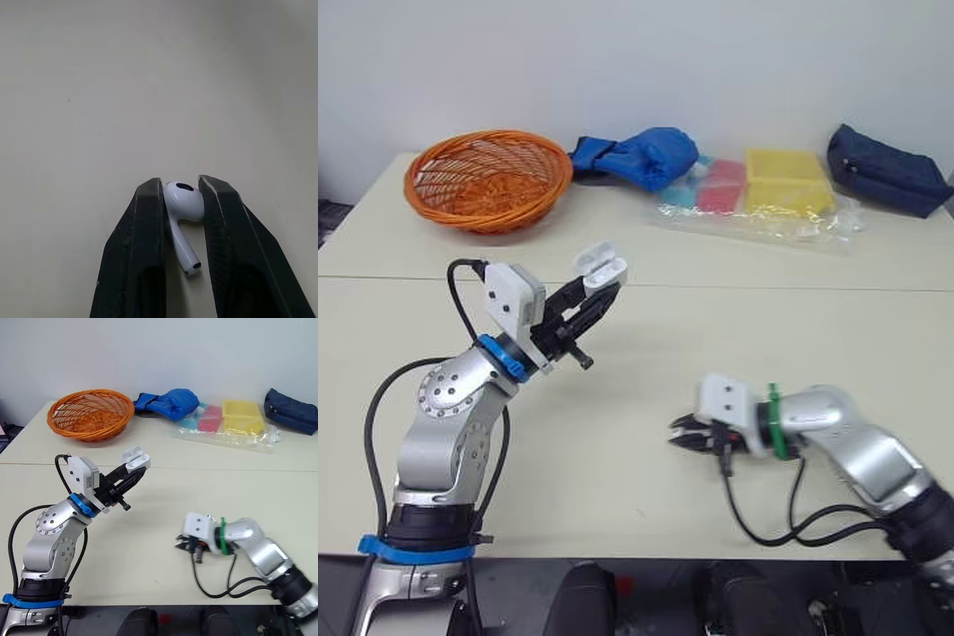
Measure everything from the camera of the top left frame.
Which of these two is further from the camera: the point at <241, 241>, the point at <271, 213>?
the point at <271, 213>
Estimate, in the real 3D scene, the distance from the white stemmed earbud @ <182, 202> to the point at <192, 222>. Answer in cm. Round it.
1 centimetre
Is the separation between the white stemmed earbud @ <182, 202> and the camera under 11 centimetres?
yes
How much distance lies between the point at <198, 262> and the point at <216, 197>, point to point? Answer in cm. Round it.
2 centimetres
